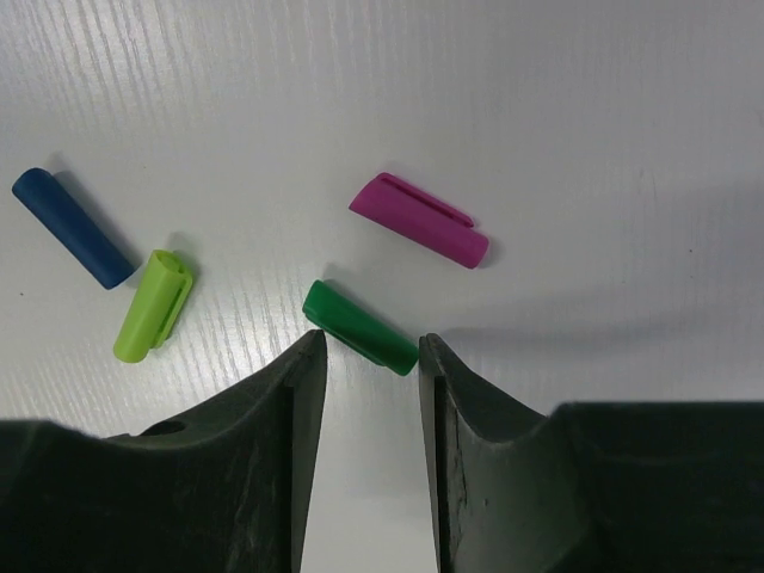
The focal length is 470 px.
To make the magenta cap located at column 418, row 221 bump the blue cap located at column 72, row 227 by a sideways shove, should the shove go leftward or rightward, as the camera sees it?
leftward
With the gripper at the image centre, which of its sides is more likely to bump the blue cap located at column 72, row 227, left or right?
left
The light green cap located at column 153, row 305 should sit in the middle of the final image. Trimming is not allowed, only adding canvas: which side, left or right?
left
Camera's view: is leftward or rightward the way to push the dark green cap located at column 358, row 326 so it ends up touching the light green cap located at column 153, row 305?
leftward
